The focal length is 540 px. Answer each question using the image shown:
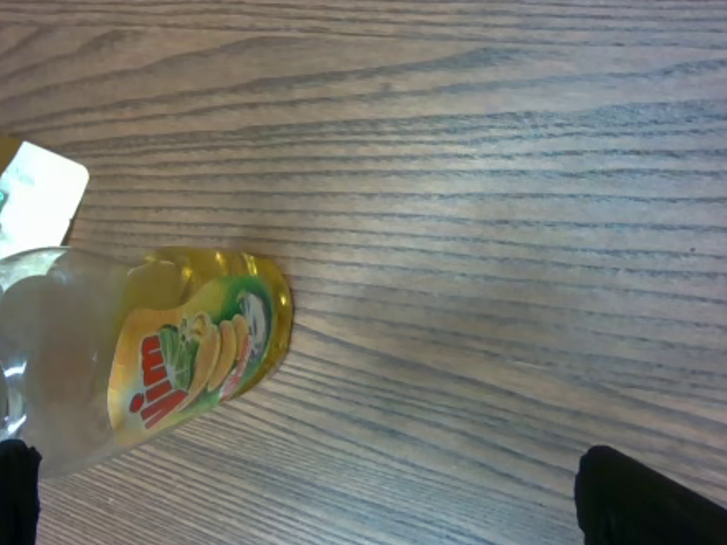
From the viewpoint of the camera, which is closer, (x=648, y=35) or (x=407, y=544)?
(x=648, y=35)

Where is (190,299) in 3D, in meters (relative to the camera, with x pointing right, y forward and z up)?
(-0.055, 0.165, -0.009)

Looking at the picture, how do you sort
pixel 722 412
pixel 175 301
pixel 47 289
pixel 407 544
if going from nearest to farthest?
pixel 47 289
pixel 175 301
pixel 722 412
pixel 407 544

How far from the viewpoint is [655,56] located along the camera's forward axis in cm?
19.8

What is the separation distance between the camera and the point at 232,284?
0.190m

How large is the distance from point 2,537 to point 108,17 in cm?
25.6

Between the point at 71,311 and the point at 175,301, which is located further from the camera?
the point at 175,301

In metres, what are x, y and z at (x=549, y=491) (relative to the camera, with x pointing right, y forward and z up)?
(0.071, 0.212, -0.085)

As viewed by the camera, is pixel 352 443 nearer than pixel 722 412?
No

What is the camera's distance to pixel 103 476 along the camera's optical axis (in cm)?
26.8

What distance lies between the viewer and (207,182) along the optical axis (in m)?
0.246

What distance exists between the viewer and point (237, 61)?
0.240 m

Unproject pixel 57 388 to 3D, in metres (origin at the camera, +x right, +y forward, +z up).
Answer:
(-0.070, 0.116, -0.027)

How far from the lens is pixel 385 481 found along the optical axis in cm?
22.8

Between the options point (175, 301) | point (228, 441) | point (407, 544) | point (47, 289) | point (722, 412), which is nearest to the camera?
point (47, 289)

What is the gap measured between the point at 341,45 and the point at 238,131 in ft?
0.193

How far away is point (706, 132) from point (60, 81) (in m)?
0.291

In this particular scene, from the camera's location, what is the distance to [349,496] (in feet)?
0.764

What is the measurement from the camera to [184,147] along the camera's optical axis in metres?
0.249

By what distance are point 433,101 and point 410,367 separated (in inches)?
4.28

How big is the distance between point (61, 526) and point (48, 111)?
22.4 cm

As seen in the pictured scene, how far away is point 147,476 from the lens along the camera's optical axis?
260mm

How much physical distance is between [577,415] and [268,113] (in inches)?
7.01
